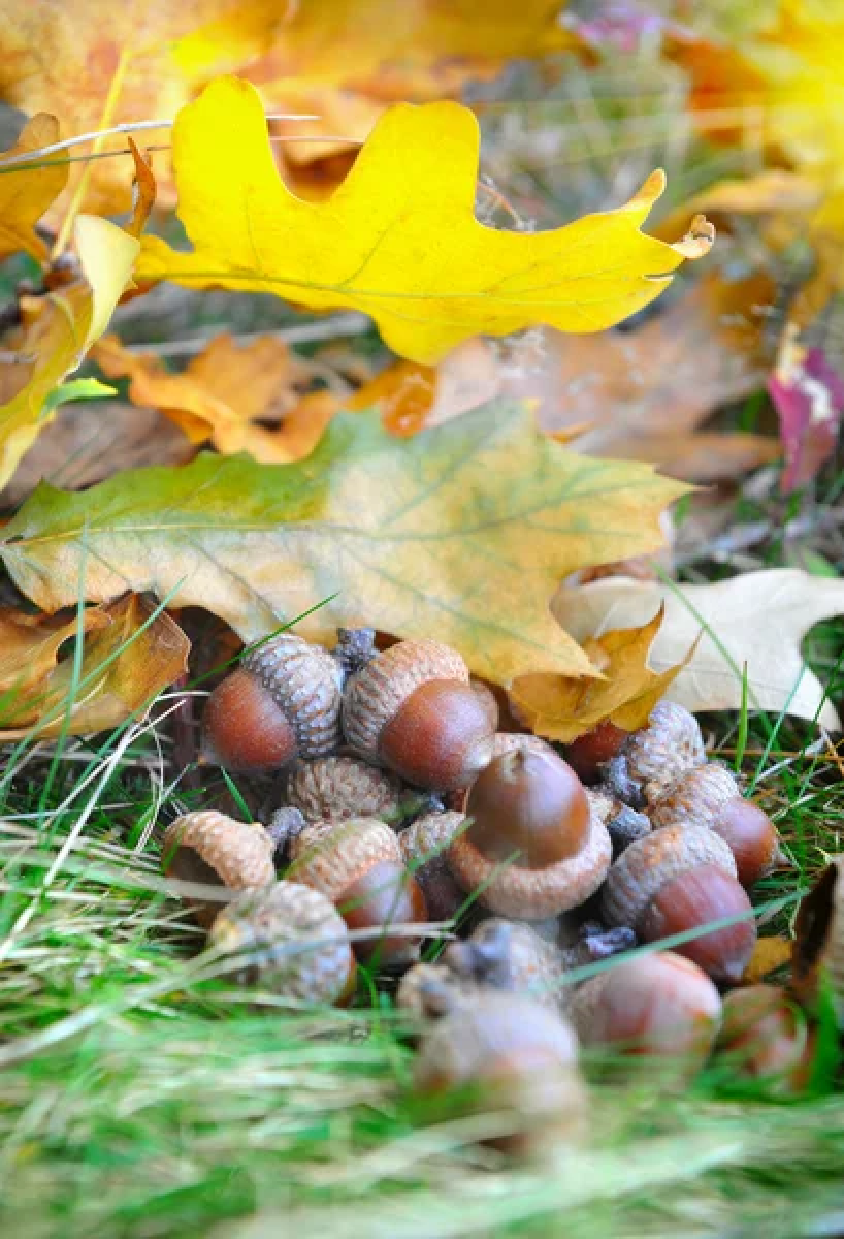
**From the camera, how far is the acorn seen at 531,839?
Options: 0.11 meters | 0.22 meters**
0.22 meters

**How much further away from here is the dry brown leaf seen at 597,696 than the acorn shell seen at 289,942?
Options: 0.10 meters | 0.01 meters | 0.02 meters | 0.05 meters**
0.05 meters

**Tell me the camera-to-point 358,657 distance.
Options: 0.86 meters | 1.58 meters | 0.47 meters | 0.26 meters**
0.26 meters

